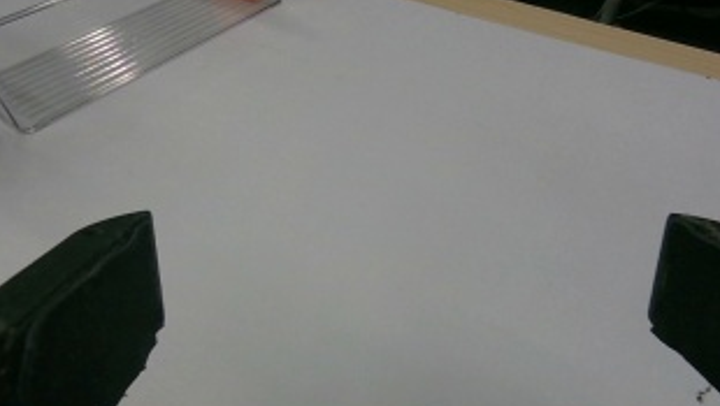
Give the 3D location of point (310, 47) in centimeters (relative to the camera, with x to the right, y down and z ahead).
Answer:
(-4.0, -12.6, 40.5)

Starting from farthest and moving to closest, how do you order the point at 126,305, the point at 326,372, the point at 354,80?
the point at 354,80, the point at 326,372, the point at 126,305

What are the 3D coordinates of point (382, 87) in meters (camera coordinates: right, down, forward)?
(0.016, -0.084, 0.363)

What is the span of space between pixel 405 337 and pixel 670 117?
0.802 feet

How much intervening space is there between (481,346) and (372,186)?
111 millimetres

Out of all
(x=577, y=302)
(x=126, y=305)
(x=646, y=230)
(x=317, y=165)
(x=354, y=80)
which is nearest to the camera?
(x=126, y=305)

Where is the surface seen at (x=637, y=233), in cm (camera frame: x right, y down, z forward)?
(14.6, 1.6, 26.4)

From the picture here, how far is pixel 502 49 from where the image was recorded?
398 mm

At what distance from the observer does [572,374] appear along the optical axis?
211 mm

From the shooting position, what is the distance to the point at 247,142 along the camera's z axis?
12.67 inches

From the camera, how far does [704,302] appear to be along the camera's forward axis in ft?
0.255

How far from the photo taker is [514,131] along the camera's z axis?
0.326m

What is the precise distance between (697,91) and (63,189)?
420 millimetres

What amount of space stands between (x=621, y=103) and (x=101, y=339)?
361mm

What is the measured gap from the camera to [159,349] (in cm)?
22.2

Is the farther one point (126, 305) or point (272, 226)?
point (272, 226)

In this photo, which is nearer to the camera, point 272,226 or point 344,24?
point 272,226

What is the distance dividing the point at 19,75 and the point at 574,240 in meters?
0.386

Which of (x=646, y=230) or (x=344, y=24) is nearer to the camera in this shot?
(x=646, y=230)

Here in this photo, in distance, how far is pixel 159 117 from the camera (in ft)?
1.125

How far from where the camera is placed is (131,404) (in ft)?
0.672

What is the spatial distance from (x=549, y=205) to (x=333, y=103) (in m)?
0.159

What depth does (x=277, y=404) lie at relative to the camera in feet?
0.670
